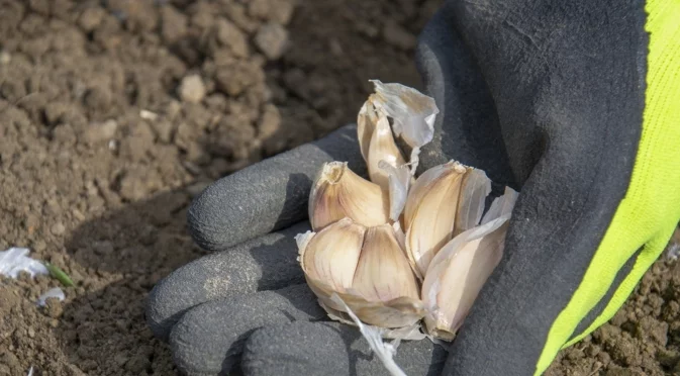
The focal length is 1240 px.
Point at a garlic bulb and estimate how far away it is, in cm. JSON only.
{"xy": [401, 227], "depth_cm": 35.7}
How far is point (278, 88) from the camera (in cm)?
47.6
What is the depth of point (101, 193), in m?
0.43
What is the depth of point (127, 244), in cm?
41.2
